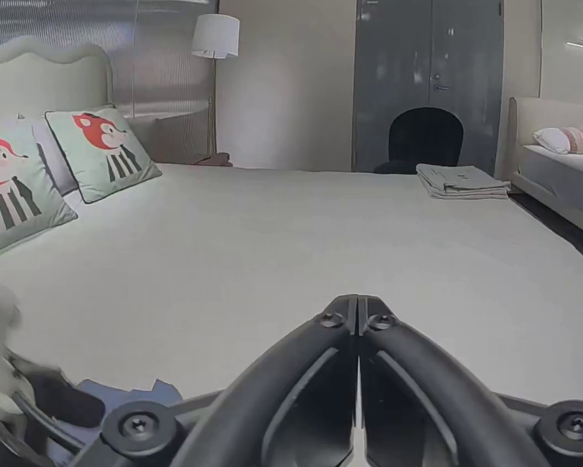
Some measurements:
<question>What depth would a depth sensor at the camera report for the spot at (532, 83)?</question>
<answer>~2.110 metres</answer>
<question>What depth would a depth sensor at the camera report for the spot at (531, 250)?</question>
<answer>~0.589 metres</answer>
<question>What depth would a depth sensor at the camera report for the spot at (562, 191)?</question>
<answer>~1.579 metres</answer>
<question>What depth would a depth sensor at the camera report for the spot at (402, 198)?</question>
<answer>~0.987 metres</answer>
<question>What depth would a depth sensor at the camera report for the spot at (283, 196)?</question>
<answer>~1.049 metres</answer>
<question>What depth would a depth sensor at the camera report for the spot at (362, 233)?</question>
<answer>~0.762 metres</answer>
